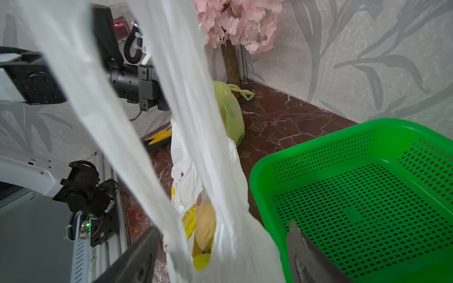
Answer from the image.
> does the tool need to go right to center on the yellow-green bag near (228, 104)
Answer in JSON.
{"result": true}
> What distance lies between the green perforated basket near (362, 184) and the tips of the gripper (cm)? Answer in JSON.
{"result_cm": 42.5}
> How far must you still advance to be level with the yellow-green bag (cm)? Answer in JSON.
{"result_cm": 39.9}
